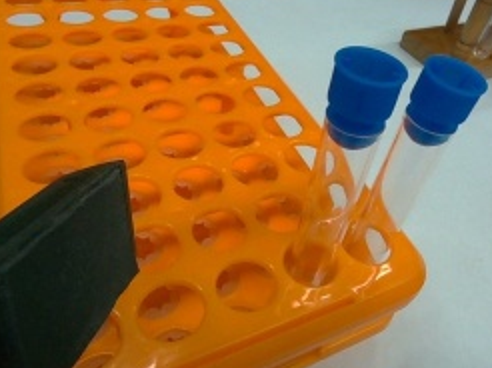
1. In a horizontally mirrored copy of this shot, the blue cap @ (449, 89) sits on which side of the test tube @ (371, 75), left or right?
left
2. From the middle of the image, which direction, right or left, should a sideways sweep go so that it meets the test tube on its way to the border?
right
